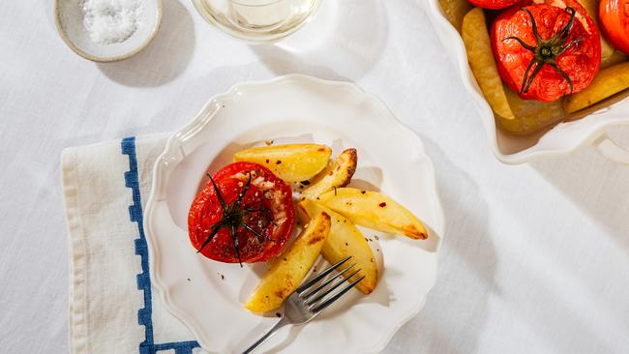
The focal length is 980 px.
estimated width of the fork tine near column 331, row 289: 0.1 inches
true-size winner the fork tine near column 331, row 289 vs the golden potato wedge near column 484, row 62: The golden potato wedge
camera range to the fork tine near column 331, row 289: 29.4 inches
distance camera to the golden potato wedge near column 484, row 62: 27.8 inches
